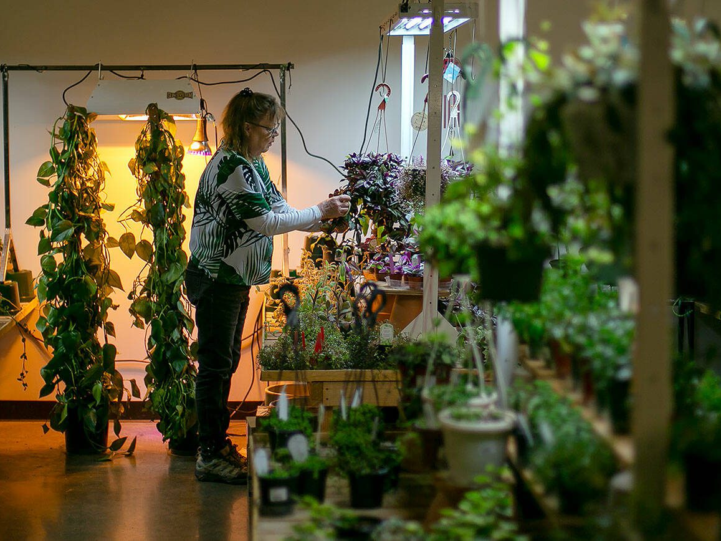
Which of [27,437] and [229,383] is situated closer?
[229,383]

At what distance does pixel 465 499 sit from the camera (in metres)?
1.83

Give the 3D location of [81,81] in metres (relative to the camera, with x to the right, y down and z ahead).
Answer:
(-1.75, -1.18, 5.47)

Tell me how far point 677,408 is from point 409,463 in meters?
0.75

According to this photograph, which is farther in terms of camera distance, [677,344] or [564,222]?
[677,344]

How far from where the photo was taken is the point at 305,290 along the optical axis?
406 cm

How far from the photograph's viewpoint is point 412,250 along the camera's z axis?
151 inches

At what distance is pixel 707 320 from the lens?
5465 millimetres

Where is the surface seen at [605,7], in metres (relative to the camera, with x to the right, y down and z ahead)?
(0.39, -0.42, 1.38)

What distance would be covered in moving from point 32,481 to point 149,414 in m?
1.29

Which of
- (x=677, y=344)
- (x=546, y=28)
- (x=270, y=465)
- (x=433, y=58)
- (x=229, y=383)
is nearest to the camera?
(x=546, y=28)

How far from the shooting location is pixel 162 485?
441 centimetres

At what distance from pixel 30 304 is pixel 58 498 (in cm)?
164

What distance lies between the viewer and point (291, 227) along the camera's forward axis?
3802mm

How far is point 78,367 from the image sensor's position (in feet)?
15.7

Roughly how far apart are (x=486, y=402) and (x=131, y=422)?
4180 millimetres

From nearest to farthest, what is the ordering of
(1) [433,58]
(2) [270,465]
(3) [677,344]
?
1. (2) [270,465]
2. (1) [433,58]
3. (3) [677,344]

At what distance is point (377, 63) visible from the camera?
552 cm

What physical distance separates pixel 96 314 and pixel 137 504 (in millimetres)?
1200

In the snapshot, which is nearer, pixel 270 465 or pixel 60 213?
pixel 270 465

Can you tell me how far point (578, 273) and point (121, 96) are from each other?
3313mm

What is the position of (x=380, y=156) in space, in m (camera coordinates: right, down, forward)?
(0.09, -0.52, 3.96)

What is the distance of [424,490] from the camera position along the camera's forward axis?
7.23 feet
